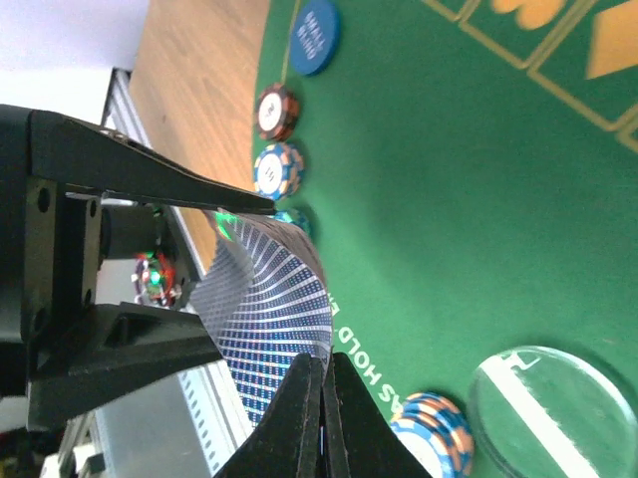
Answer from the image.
[request] how far is pixel column 15, row 220 from pixel column 204, row 458 in real life
Answer in centimeters. Use a full sentence.
[reply] The 3D distance between pixel column 204, row 458 and pixel column 15, row 220 comes to 36.4 cm.
[request] Estimate, in the real 3D scene, the distance from pixel column 267, row 341 to pixel column 70, row 269. Answer in centimeters. Use a full sentence.
[reply] Between pixel column 267, row 341 and pixel column 70, row 269, the distance is 9.3 cm.
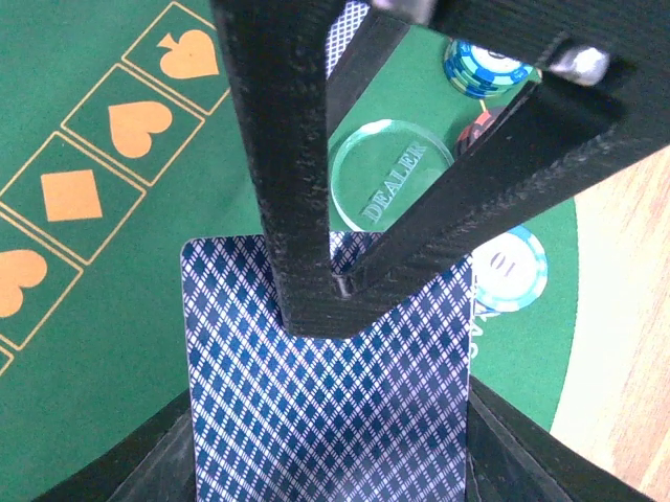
[request] how far is pixel column 35, row 211 from pixel column 20, row 292 in real life
Answer in centimeters. Use a full sentence.
[reply] The 3D distance between pixel column 20, row 292 and pixel column 35, row 211 comes to 3.7 cm.
[request] Estimate, in the real 3D scene, the distance from pixel column 135, row 43 to pixel column 116, row 421. Answer in centimeters. Use a full sentence.
[reply] Between pixel column 135, row 43 and pixel column 116, row 421, the distance is 18.3 cm.
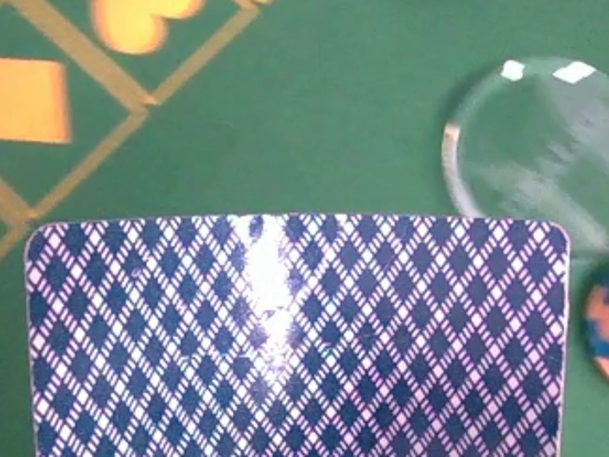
[request] how far is pixel column 448, row 15 from pixel column 474, row 55 in real life
Answer in centimeters. Use a full sentence.
[reply] The 3D distance between pixel column 474, row 55 and pixel column 448, row 15 comes to 1.5 cm.
[request] Estimate, in the real 3D scene, the distance from pixel column 397, row 4 to pixel column 515, row 247. Answer in centimeters. Use a full sentence.
[reply] Between pixel column 397, row 4 and pixel column 515, row 247, the distance is 16.5 cm.
